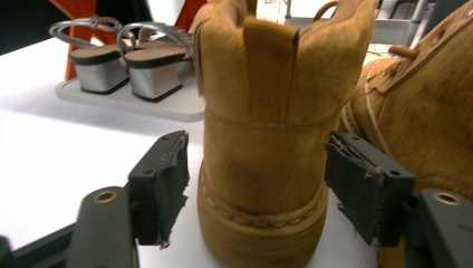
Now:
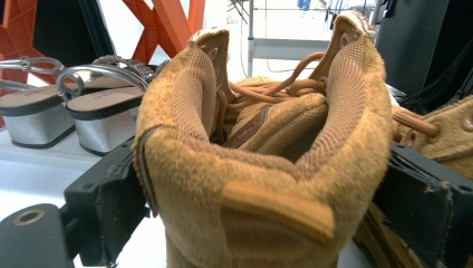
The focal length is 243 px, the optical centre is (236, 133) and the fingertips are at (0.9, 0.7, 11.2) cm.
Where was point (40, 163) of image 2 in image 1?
[102, 105]
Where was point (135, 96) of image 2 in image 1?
[177, 53]
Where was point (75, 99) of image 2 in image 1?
[130, 53]
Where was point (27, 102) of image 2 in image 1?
[94, 54]
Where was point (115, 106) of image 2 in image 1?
[162, 59]
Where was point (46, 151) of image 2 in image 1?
[106, 97]
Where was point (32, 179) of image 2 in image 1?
[97, 116]
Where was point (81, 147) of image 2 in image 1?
[133, 95]
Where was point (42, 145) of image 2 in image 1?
[104, 92]
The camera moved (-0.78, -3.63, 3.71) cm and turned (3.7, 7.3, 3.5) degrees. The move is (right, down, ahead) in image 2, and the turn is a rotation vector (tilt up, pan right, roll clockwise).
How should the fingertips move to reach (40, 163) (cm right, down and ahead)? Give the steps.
Same point in image 1: (102, 105)
Lens distortion: small
Without the rotation = (102, 105) rotated by (-3.7, -7.3, -3.5) degrees = (58, 129)
Disparity in y = 129 - 163 = -34 px
Pixels from centre = 129 - 133 = -4 px
Depth = (focal length * move down - pixels from centre * move ahead) / disparity = (243 * (-3.63) - (-4) * 3.71) / (-34) = (-882.09 - (-14.84)) / (-34) = -867.25 / (-34) = 25.5 cm
Right of the camera = (x - centre x) * depth / focal length = (40 - 236) * 25.5 / 243 = -20.6 cm
Down from the camera = (y - centre y) * depth / focal length = (163 - 133) * 25.5 / 243 = 3.1 cm
Offset = (right, down, depth) - fingertips = (-20.6, 3.1, 25.5) - (0.9, 0.7, 11.2) = (-21.5, 2.4, 14.3) cm
If I closed now, would that point be between the fingertips? no
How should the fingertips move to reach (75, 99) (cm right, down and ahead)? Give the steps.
Same point in image 1: (130, 53)
Lens distortion: small
Without the rotation = (130, 53) rotated by (-3.7, -7.3, -3.5) degrees = (89, 73)
Disparity in y = 73 - 99 = -26 px
Pixels from centre = 73 - 133 = -60 px
Depth = (focal length * move down - pixels from centre * move ahead) / disparity = (243 * (-3.63) - (-60) * 3.71) / (-26) = (-882.09 - (-222.6)) / (-26) = -659.49 / (-26) = 25.4 cm
Right of the camera = (x - centre x) * depth / focal length = (75 - 236) * 25.4 / 243 = -16.8 cm
Down from the camera = (y - centre y) * depth / focal length = (99 - 133) * 25.4 / 243 = -3.6 cm
Offset = (right, down, depth) - fingertips = (-16.8, -3.6, 25.4) - (0.9, 0.7, 11.2) = (-17.7, -4.3, 14.2) cm
If I closed now, would that point be between the fingertips? no
